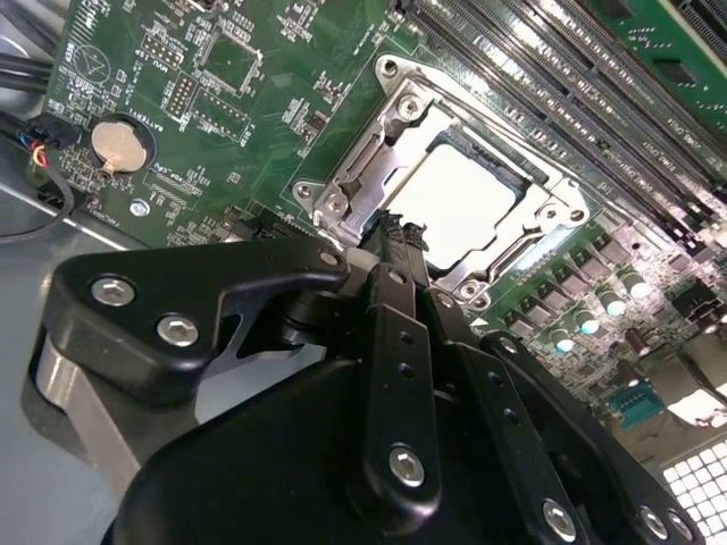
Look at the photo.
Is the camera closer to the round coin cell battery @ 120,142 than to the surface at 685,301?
Yep.

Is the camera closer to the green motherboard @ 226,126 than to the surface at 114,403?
Nope.

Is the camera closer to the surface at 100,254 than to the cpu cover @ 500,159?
Yep.

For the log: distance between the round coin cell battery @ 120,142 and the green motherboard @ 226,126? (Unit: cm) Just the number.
3.9

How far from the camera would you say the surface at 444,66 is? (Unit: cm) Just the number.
14.9

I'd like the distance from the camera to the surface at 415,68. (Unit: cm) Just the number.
15.0

